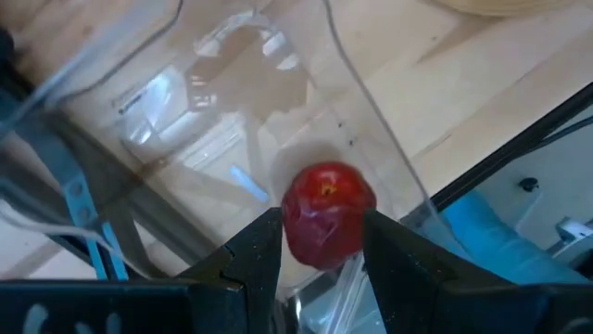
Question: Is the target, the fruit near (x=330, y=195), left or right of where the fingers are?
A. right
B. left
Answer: A

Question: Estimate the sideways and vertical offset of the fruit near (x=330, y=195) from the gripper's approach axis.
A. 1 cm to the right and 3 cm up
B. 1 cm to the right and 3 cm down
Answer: B

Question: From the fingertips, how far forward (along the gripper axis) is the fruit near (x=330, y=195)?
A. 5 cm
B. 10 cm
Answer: B

